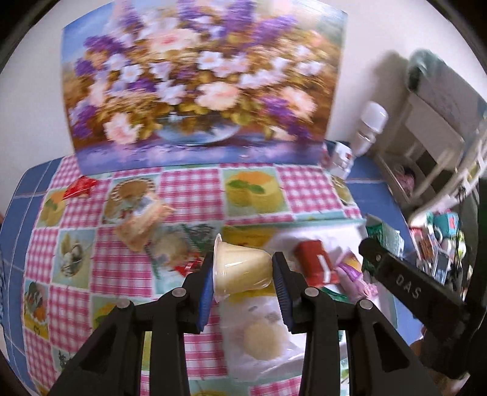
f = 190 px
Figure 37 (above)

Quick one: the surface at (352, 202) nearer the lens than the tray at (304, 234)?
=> No.
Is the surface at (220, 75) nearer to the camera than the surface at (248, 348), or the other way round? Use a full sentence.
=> In the depth comparison of the surface at (248, 348) and the surface at (220, 75), the closer one is the surface at (248, 348).
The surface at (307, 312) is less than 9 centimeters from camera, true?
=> Yes.
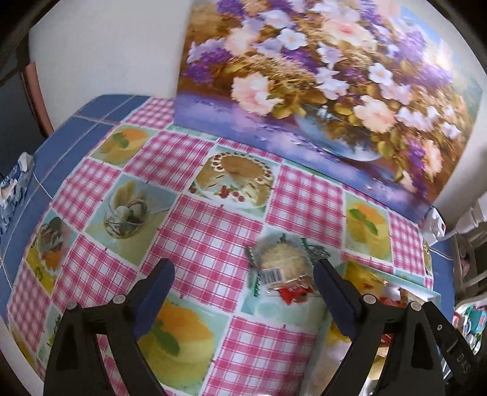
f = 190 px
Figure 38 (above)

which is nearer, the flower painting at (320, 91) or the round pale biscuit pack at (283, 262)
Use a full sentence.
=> Comparing how far the flower painting at (320, 91) and the round pale biscuit pack at (283, 262) are from the camera, the nearer is the round pale biscuit pack.
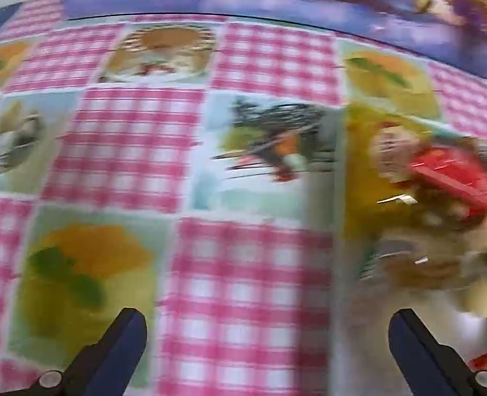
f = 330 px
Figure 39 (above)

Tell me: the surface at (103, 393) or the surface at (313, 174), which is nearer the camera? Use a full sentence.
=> Between the surface at (313, 174) and the surface at (103, 393), the nearer to the camera turns out to be the surface at (103, 393).
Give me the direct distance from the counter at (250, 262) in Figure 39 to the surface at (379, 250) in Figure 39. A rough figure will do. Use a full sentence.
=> The straight-line distance between the counter at (250, 262) in Figure 39 and the surface at (379, 250) in Figure 39 is 8 centimeters.
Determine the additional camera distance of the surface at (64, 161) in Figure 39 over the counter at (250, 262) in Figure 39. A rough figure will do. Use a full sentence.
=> The surface at (64, 161) in Figure 39 sits deeper in the scene than the counter at (250, 262) in Figure 39, by 3 centimeters.
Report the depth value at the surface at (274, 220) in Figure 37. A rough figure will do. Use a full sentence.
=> The distance from the camera to the surface at (274, 220) in Figure 37 is 32 centimeters.
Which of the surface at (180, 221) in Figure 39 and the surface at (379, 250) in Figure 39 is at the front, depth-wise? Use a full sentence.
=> Between the surface at (180, 221) in Figure 39 and the surface at (379, 250) in Figure 39, the lens is nearest to the surface at (379, 250) in Figure 39.
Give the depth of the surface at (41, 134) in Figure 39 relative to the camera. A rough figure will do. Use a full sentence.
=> The distance from the camera to the surface at (41, 134) in Figure 39 is 25 centimeters.
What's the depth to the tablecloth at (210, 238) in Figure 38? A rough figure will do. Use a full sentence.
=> The tablecloth at (210, 238) in Figure 38 appears at a camera distance of 23 centimeters.
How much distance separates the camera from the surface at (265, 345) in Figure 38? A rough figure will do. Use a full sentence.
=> As far as I can tell, the surface at (265, 345) in Figure 38 is 17 centimeters from the camera.
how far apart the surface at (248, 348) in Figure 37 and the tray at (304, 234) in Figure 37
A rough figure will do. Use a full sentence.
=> The Euclidean distance from the surface at (248, 348) in Figure 37 to the tray at (304, 234) in Figure 37 measures 21 centimeters.
